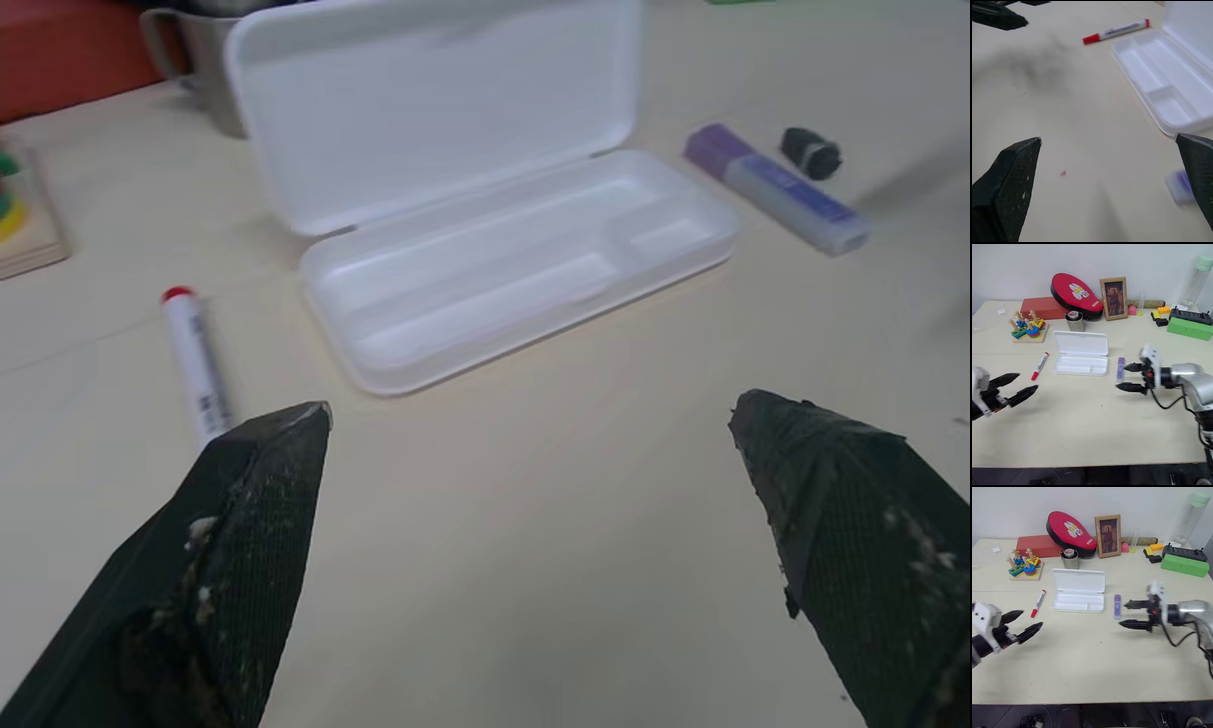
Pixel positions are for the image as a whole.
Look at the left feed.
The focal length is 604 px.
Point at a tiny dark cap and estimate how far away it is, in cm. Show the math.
Position in the image: (811, 153)
Edge pixels: (782, 139), (837, 169)
Size in pixels = sqrt((837 - 782)^2 + (169 - 139)^2) = 63 px
Physical size ≈ 4.0 cm
Depth = focal length * physical size / size in pixels = 604 * 4.0 / 63 = 38.3 cm
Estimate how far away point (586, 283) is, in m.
0.281
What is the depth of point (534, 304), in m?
0.274
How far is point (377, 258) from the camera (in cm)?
30.3
